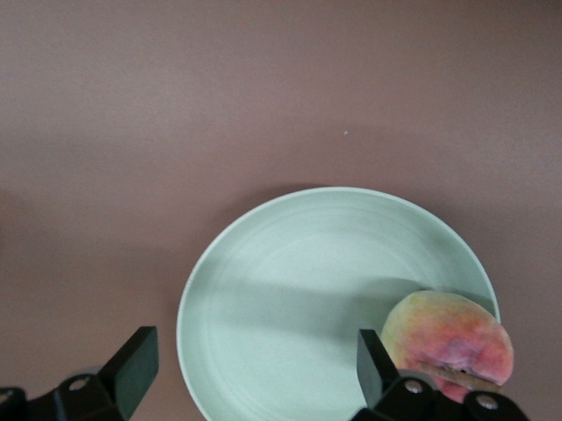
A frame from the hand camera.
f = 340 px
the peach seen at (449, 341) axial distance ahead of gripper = 0.027 metres
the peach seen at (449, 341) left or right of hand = right
